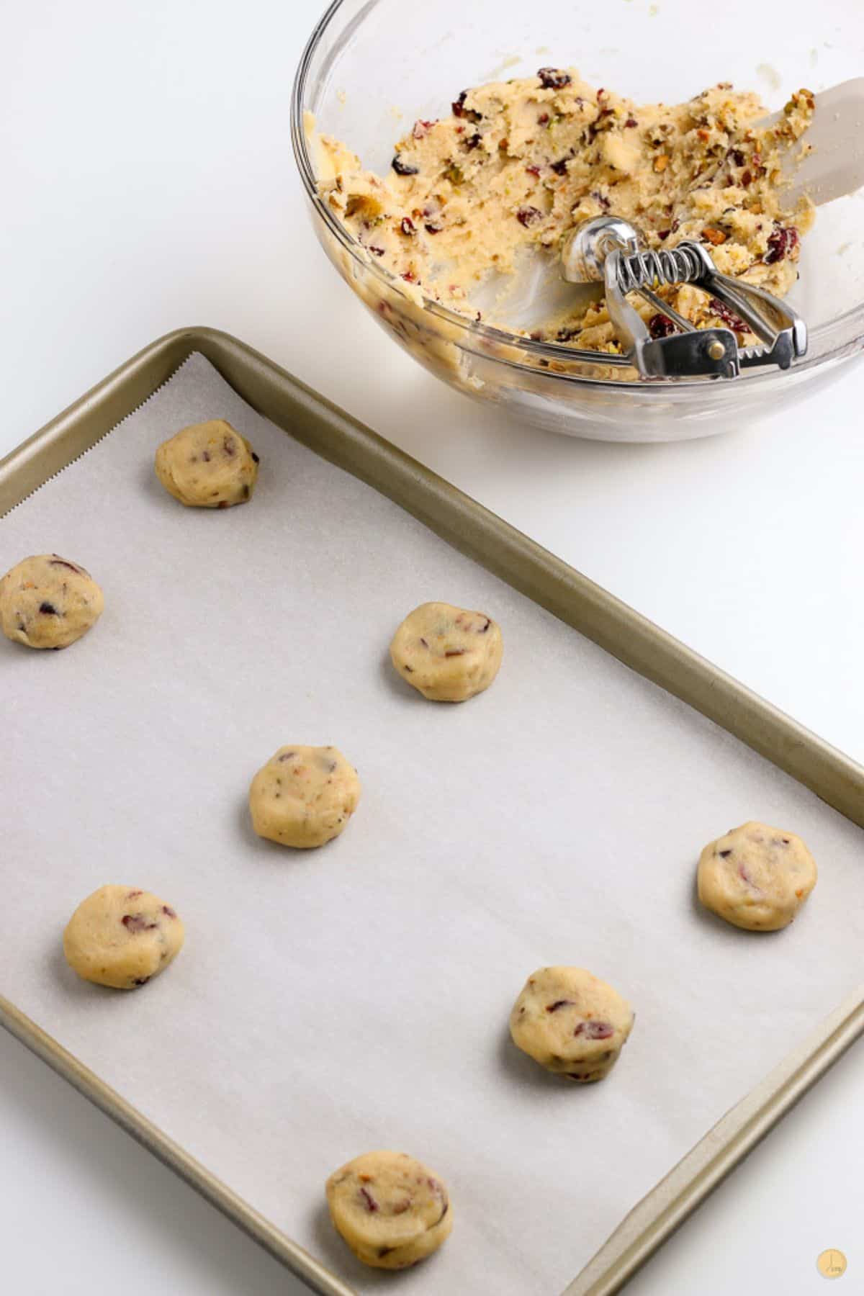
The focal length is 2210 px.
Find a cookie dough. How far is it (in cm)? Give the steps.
Position in the image: (575, 181)
Edge pixels: (322, 196), (808, 204)
Size in the image = √((808 − 322)² + (204 − 196)²) = 486 px
Real size ≈ 21.5 cm
Distance = focal length × real size / size in the image = 2210 × 21.5 / 486 = 97.8 cm
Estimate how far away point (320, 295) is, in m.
1.055
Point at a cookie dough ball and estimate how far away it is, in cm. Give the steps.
Position in the image: (389, 1209)
Edge pixels: (332, 1174), (443, 1240)
Size in the image = √((443 − 332)² + (1240 − 1174)²) = 129 px
Real size ≈ 4.8 cm
Distance = focal length × real size / size in the image = 2210 × 4.8 / 129 = 82.2 cm
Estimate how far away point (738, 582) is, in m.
0.972
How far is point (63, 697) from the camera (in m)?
0.937
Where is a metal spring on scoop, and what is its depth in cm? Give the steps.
Position in the image: (658, 268)
Edge pixels: (618, 275), (700, 262)
Size in the image = √((700 − 618)² + (275 − 262)²) = 83 px
Real size ≈ 3.4 cm
Distance = focal length × real size / size in the image = 2210 × 3.4 / 83 = 90.5 cm
